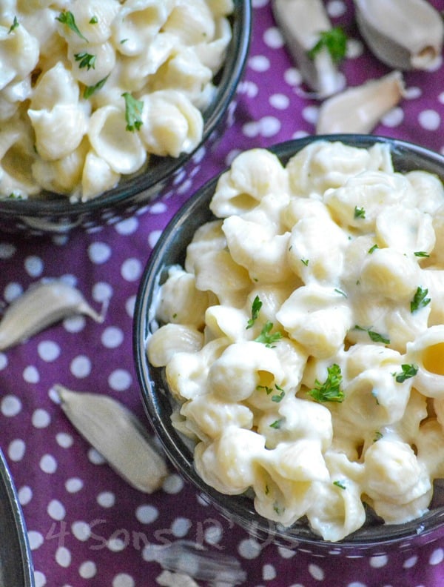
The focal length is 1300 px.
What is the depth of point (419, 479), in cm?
25.9
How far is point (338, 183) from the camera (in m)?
0.279
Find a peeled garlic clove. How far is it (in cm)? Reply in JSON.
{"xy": [115, 437], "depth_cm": 30.9}
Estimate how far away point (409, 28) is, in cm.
32.3
